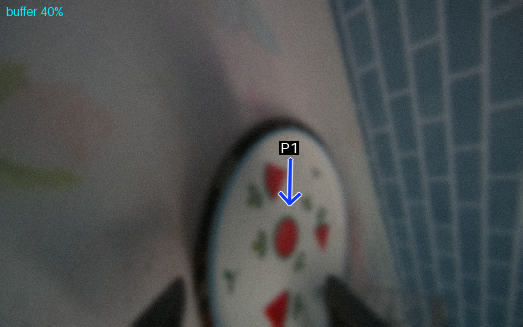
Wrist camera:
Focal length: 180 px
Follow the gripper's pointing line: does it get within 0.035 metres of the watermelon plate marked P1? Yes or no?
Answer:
no
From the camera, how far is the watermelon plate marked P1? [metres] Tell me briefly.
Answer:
0.200 metres, roughly.
